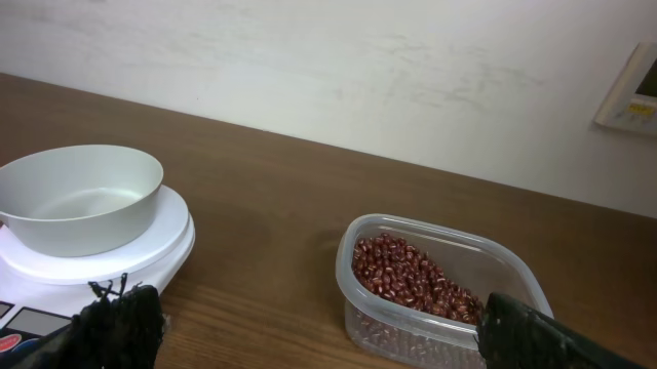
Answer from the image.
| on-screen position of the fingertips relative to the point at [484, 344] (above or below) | above |
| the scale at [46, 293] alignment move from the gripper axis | 0.207 m left, 0.105 m down |
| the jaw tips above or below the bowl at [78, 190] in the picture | below |
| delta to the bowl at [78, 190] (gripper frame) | 0.238 m left, 0.065 m down, 0.211 m forward |
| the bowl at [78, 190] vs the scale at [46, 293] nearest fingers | scale |
